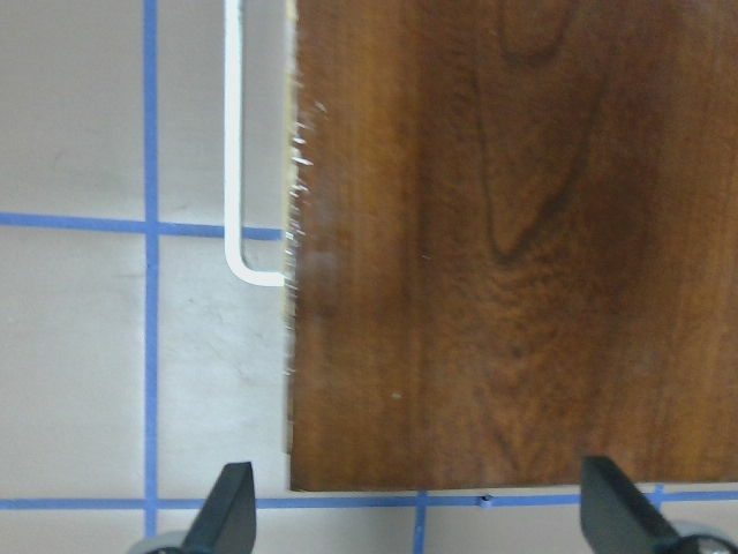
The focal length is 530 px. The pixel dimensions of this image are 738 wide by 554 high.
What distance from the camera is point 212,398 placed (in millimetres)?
461

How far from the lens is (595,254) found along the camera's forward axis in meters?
0.259

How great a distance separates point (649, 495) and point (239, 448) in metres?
0.407

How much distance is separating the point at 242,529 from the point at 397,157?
0.544ft

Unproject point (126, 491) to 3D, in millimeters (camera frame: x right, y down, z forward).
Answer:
(-212, 183, 461)

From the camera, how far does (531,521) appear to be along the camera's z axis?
0.517m

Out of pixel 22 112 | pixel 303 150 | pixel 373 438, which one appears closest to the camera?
pixel 303 150

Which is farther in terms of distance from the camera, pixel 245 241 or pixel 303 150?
pixel 245 241

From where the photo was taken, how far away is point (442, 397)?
0.260 m

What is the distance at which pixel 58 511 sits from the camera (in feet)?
1.495

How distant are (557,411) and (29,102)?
436mm

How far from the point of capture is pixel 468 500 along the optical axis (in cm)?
50.3

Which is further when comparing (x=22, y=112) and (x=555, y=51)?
(x=22, y=112)

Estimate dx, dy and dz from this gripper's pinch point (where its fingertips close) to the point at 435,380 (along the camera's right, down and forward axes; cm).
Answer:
(1.8, -0.9, 9.8)

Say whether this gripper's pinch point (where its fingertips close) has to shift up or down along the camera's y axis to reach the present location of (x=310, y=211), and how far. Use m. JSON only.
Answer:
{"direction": "up", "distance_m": 0.088}

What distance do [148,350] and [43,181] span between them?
0.157 m

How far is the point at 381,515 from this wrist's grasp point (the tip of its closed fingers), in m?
0.371

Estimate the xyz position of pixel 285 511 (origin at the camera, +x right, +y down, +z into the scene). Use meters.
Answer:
(-0.078, 0.209, 0.482)

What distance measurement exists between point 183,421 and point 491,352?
31.0 centimetres

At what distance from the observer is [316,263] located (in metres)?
0.244

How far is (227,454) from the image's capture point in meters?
0.469

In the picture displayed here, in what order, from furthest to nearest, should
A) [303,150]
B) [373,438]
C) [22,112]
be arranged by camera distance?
[22,112] > [373,438] > [303,150]

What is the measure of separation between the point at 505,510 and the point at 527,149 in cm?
39.0

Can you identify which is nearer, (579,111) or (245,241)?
(579,111)

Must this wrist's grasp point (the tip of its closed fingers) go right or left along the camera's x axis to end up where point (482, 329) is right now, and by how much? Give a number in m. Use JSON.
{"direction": "right", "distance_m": 0.041}

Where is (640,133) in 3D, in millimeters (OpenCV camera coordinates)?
(127, -69, 253)

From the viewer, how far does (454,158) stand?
245 mm
